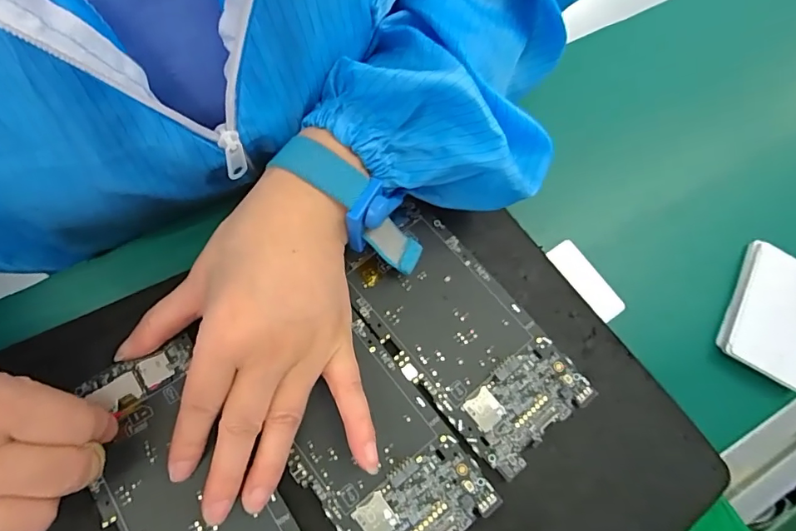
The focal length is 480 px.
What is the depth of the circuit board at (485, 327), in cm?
26.3
